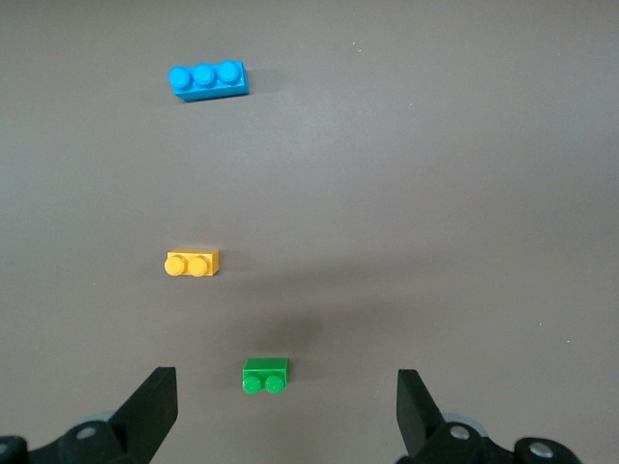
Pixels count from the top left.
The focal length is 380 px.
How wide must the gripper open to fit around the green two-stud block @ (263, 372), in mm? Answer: Looks like 64 mm.
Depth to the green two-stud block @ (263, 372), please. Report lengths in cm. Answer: The depth is 53.6 cm.
